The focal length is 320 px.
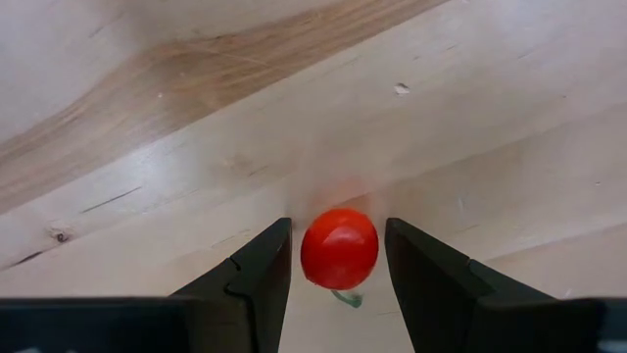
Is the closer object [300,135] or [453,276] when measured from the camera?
[453,276]

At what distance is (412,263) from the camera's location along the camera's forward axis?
84 mm

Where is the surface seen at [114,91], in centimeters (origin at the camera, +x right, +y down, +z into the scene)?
(-5.6, -2.4, 8.8)

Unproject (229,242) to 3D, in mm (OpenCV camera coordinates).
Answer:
(-31, 23, 113)

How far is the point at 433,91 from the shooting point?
0.08m

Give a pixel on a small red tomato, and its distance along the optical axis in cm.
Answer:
(339, 249), 9.5 cm

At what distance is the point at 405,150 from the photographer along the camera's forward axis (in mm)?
92

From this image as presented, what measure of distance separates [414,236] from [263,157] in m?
0.05

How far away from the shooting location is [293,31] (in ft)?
0.26

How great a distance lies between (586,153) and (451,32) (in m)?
0.06

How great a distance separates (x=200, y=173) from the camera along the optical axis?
99mm

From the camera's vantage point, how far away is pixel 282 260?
0.279ft

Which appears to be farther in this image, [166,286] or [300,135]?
[166,286]

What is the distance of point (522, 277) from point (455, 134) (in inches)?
2.59

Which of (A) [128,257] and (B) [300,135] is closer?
(B) [300,135]

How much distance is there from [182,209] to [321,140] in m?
0.05

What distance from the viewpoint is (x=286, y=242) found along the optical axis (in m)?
0.09

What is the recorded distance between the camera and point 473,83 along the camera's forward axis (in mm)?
82
